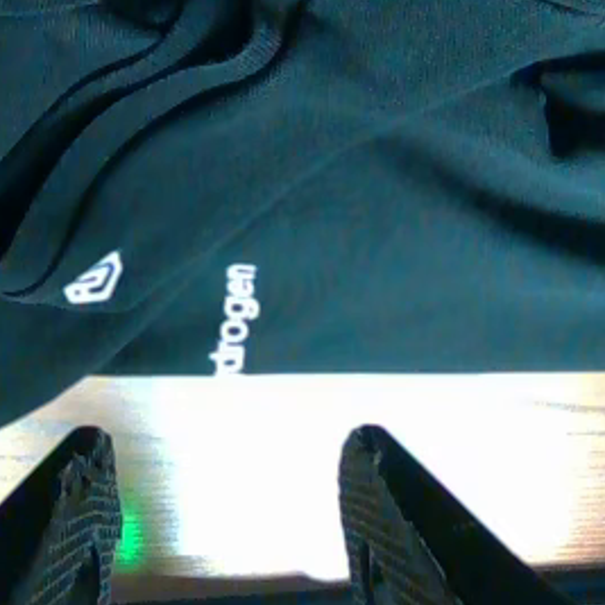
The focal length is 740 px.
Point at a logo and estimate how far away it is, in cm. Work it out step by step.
Position in the image: (91, 291)
Edges: (73, 303), (120, 267)
Size in the image = √((120 − 73)² + (303 − 267)²) = 59 px
True size ≈ 1.6 cm
Distance from the camera = focal length × true size / size in the image = 740 × 1.6 / 59 = 20.1 cm
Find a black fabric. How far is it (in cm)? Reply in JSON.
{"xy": [418, 84], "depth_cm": 18.1}
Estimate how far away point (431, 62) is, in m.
0.175
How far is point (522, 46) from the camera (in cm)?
17.0
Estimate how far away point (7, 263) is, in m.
0.183
